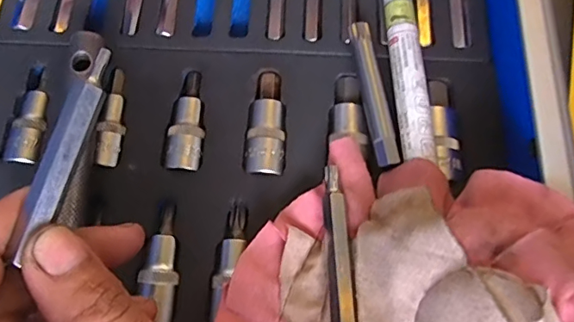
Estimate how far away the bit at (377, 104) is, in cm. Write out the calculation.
Edge pixels: (358, 21), (389, 168)
Actual size ≈ 7.3 cm
Apparent size = √((389 - 358)² + (168 - 21)²) = 150 px
Focal length ≈ 500 px
Depth = focal length · actual size / apparent size = 500 · 7.3 / 150 = 24.3 cm
